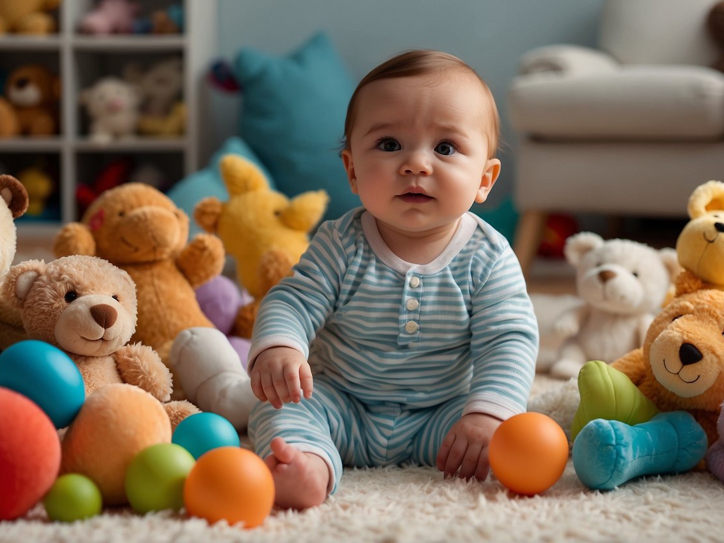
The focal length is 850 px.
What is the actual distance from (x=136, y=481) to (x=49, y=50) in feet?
9.37

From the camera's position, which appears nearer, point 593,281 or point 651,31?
point 593,281

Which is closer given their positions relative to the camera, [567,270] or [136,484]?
[136,484]

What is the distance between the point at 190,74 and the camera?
2.83 meters

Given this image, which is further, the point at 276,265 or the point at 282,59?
the point at 282,59

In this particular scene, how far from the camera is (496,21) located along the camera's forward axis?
292cm

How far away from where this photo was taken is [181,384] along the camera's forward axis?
995 millimetres

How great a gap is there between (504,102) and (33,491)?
249 cm

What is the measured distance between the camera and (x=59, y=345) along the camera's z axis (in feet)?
2.69

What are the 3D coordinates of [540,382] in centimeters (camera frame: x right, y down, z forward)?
(26, 16, 121)

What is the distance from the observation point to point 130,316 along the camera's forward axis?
0.85 m

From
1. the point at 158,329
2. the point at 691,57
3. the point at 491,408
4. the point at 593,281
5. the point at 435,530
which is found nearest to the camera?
the point at 435,530

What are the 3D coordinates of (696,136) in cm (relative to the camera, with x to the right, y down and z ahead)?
(80, -32, 202)

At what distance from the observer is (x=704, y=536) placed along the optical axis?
2.09 ft

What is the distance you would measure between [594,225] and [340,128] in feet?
3.17

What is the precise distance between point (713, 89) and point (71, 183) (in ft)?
6.76

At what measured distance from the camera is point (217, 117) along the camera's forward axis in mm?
3101

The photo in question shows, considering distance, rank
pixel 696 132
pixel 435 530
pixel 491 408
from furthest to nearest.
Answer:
pixel 696 132, pixel 491 408, pixel 435 530

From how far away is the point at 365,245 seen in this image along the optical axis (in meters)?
0.91

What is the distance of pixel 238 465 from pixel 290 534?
0.21ft

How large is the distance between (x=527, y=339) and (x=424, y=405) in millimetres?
131

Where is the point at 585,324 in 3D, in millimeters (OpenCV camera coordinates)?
(349, 82, 1327)

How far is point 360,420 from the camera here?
0.90 meters
